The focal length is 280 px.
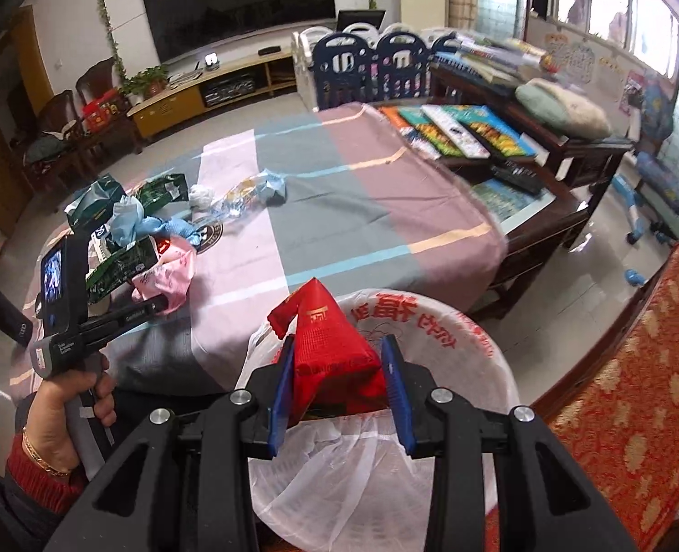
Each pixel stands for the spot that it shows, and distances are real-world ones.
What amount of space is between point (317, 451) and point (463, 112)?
74.6 cm

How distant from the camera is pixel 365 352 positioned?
106 millimetres

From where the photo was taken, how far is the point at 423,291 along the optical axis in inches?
12.91

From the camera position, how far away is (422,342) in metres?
0.316

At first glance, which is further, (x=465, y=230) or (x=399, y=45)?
(x=399, y=45)

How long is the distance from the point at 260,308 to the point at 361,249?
0.143 meters

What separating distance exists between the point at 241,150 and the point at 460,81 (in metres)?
0.619

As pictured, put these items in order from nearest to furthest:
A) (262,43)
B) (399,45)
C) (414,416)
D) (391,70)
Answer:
(414,416) < (399,45) < (391,70) < (262,43)

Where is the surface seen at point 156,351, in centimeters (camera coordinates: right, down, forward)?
(-22.8, 9.4, 28.6)

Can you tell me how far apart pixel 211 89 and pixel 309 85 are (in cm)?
98.1

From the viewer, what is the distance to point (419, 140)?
0.465 metres

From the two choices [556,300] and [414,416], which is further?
[556,300]

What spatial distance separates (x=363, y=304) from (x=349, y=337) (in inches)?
7.40

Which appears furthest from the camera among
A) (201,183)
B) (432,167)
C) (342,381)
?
(201,183)

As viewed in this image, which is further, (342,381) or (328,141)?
(328,141)

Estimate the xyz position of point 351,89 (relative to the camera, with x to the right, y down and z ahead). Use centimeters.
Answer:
(7.0, -111.9, 142.1)

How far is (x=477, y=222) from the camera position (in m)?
0.357

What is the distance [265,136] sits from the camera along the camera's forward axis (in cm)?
56.3

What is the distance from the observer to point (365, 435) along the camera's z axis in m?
0.386

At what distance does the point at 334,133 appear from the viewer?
1.768 ft

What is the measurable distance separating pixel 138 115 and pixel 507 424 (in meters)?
2.668

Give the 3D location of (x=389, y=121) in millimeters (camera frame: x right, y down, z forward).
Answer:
(105, -328, 527)

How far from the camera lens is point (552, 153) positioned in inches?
16.95
